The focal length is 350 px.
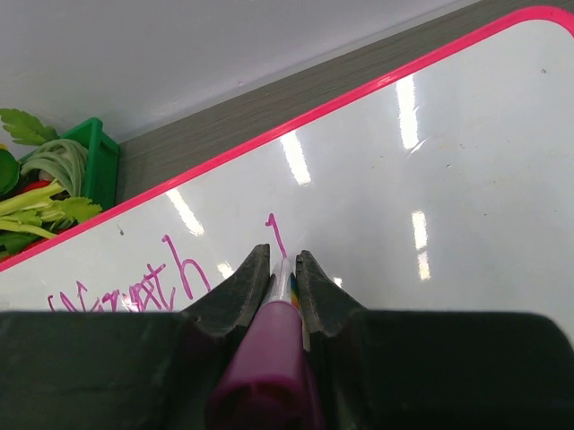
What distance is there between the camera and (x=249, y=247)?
21.1 centimetres

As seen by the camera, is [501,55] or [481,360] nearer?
[481,360]

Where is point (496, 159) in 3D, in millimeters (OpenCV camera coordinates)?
(103, -27, 173)

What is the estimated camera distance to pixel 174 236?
222 millimetres

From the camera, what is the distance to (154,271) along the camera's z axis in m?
0.229

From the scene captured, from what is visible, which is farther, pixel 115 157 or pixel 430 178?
pixel 115 157

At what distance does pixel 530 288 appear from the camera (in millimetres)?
175

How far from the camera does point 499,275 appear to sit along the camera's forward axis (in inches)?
7.02

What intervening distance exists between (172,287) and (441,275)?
0.163 metres

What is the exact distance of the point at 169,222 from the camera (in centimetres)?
22.1

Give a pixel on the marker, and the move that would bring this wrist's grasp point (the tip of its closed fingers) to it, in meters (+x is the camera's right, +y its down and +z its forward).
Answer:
(269, 358), offset (-0.001, 0.008, -0.086)

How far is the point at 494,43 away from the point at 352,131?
77mm

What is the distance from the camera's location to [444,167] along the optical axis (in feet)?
0.588

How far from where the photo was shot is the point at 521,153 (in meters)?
0.170

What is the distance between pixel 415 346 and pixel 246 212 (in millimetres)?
181

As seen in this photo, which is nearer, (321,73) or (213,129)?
(321,73)

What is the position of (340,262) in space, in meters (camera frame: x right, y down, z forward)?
(0.029, 0.027, 0.199)

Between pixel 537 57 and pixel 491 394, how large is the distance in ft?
0.617
